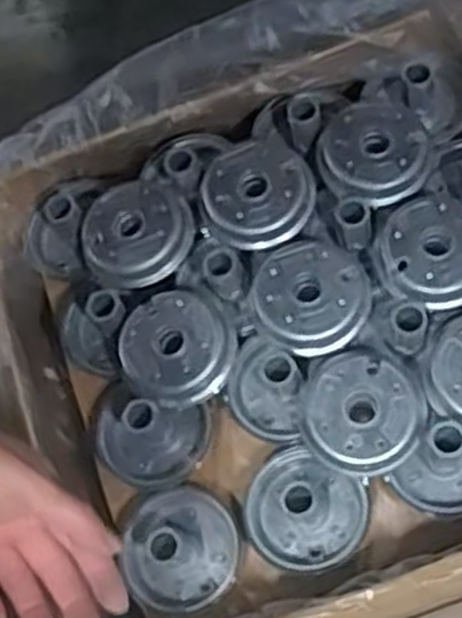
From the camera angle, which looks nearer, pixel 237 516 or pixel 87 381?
pixel 237 516

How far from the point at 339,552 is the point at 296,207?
0.269 m

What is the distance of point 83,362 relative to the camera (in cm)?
75.6

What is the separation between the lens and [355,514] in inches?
26.21

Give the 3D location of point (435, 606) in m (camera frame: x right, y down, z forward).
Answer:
(0.138, 0.201, 0.600)

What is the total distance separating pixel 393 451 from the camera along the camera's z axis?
639 millimetres

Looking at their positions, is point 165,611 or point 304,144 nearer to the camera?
point 165,611

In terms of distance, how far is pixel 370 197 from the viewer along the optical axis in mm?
723

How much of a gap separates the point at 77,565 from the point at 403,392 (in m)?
0.285

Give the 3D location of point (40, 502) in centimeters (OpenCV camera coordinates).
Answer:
(-8.6, 8.7, 41.7)

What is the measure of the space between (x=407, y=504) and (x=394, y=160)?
0.267m

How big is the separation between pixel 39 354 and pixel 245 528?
0.880 ft

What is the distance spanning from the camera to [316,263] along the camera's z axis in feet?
2.271

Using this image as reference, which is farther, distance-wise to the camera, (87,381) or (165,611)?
(87,381)

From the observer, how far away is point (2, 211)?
2.515ft

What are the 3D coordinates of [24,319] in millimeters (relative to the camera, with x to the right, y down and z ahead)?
(-179, 10, 817)

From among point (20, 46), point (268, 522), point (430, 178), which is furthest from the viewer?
point (20, 46)

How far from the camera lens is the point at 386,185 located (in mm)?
721

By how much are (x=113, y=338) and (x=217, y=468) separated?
0.131 meters

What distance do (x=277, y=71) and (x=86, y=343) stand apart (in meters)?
0.272

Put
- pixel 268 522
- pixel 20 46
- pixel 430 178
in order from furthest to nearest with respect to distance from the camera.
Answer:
pixel 20 46
pixel 430 178
pixel 268 522

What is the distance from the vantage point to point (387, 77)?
78.1 centimetres

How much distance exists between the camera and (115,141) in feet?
2.514
